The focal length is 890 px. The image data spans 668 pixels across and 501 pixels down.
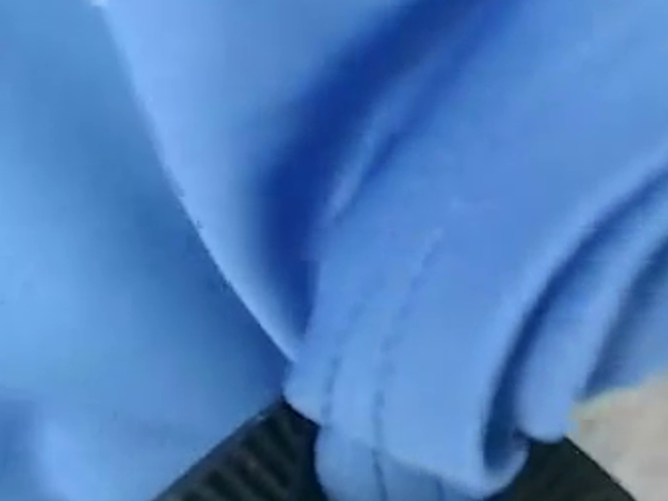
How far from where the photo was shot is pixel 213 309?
14.3cm

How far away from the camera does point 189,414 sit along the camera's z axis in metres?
0.148

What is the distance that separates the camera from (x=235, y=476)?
109 mm

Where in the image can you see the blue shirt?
[414,223]

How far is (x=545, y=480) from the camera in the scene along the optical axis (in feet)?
0.354
